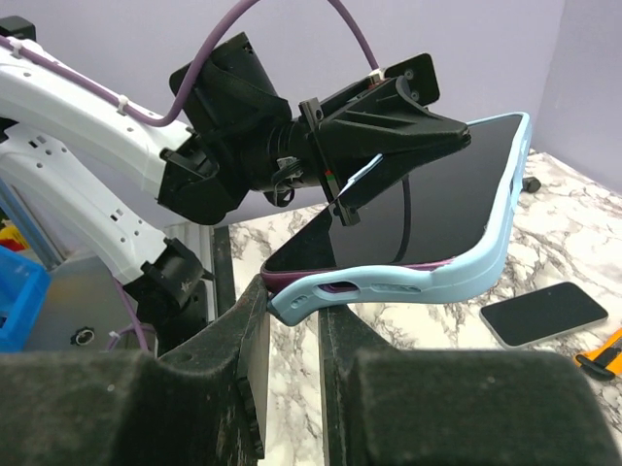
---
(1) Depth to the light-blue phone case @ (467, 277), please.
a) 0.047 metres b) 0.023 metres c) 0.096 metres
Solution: c) 0.096 metres
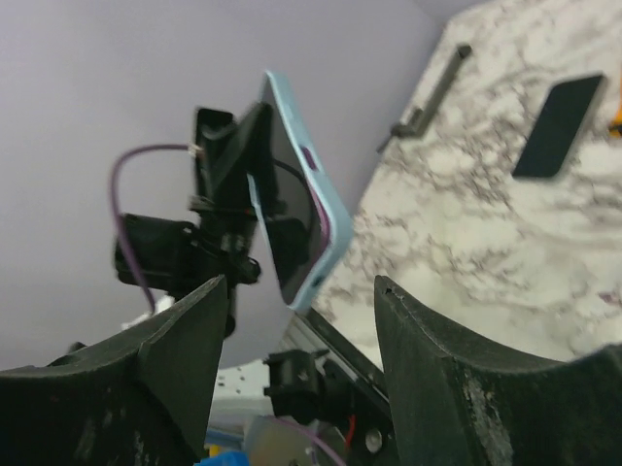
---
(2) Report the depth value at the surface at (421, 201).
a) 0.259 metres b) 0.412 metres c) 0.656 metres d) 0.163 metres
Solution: c) 0.656 metres
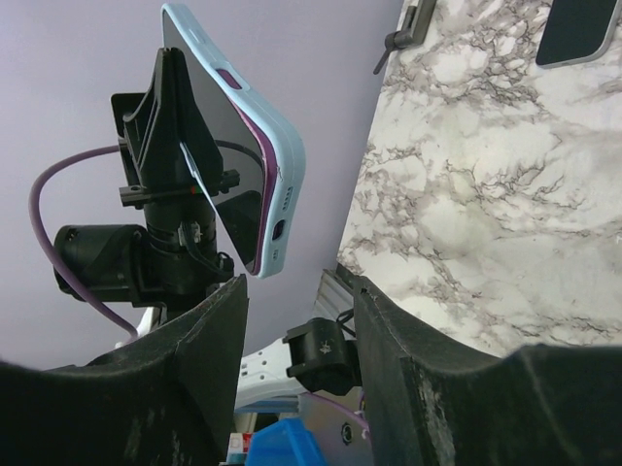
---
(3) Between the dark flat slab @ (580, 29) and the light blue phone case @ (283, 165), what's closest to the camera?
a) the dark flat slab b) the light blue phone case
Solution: b) the light blue phone case
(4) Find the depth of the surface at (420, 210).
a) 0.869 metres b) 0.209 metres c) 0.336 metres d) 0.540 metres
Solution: d) 0.540 metres
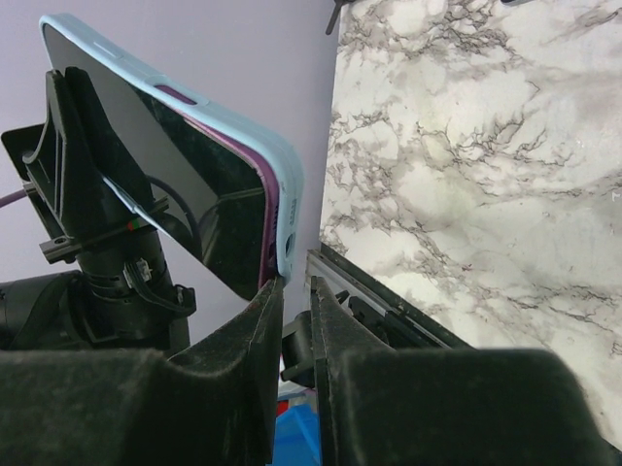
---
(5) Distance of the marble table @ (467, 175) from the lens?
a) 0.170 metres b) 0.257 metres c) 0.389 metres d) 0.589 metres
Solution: c) 0.389 metres
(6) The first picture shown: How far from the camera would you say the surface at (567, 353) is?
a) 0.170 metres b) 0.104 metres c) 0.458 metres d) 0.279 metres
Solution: c) 0.458 metres
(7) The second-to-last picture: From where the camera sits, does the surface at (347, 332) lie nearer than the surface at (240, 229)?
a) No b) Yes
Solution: a) No
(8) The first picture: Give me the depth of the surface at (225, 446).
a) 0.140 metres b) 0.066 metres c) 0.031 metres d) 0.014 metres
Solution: b) 0.066 metres
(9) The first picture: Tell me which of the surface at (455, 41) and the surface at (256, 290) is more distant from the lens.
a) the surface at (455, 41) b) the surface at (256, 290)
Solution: a) the surface at (455, 41)
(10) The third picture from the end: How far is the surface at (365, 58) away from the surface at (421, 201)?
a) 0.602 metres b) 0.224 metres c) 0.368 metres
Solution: c) 0.368 metres
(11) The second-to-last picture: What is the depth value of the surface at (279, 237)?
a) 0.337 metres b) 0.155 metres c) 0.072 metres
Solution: b) 0.155 metres
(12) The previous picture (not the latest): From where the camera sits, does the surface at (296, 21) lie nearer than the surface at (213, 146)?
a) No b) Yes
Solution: a) No
